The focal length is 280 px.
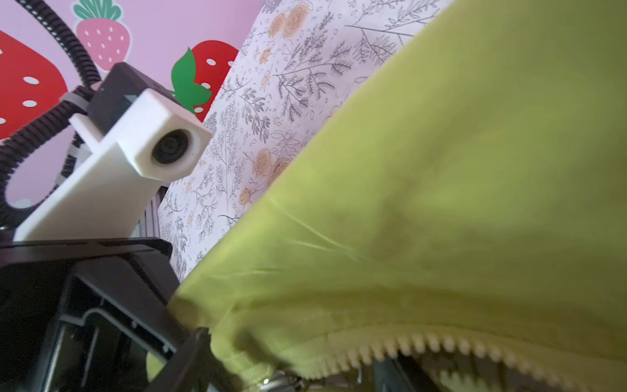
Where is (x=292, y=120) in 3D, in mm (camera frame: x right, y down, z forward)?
(-22, -69, 263)

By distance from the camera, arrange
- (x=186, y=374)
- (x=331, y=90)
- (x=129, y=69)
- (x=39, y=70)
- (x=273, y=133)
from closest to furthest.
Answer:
1. (x=186, y=374)
2. (x=129, y=69)
3. (x=331, y=90)
4. (x=273, y=133)
5. (x=39, y=70)

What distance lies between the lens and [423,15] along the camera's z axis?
0.625ft

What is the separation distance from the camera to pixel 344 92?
22.4 centimetres

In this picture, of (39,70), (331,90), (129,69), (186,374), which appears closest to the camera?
(186,374)

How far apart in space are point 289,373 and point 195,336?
0.119ft

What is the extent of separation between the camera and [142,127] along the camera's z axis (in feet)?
0.34

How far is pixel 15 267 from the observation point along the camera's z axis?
0.09 metres

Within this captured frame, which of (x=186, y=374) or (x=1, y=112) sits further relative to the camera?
(x=1, y=112)

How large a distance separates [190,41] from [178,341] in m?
0.45

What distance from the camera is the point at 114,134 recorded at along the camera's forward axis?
4.17 inches

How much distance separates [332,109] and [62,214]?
7.36 inches

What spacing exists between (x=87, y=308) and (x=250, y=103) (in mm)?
275

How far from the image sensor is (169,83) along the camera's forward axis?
43.7cm

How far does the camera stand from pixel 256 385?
4.02 inches

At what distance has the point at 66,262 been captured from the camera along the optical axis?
0.10 meters

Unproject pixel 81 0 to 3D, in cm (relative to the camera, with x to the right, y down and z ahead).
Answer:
(-30.7, -24.2, 33.2)

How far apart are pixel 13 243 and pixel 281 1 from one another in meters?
0.36

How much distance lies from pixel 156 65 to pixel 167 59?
2.0 cm

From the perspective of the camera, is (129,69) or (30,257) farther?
(129,69)

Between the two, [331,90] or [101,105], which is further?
[331,90]

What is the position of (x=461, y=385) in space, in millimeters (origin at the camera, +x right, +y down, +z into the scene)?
(40, 49, 81)

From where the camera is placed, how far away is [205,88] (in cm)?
47.0
